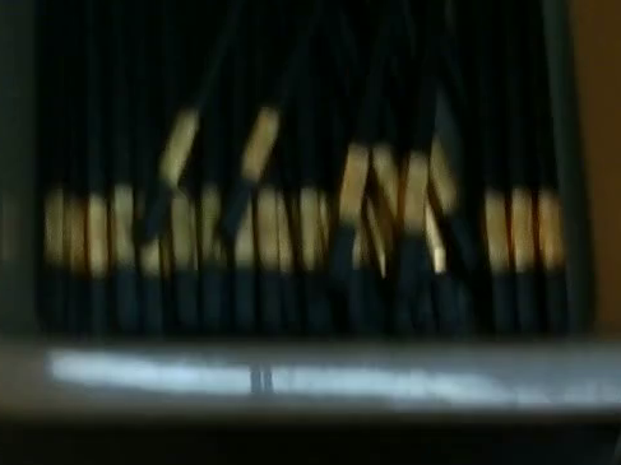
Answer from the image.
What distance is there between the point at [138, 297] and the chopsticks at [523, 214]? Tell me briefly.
It comes to 11.4 centimeters.
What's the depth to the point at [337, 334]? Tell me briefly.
Roughly 33.5 centimeters.
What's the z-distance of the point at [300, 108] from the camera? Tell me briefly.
Close to 34.5 centimeters.
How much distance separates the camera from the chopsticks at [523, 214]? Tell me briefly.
Roughly 34.6 centimeters.
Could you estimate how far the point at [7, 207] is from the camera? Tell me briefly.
It's roughly 30.3 centimeters from the lens.
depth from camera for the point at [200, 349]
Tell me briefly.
It's about 23.9 centimeters away.
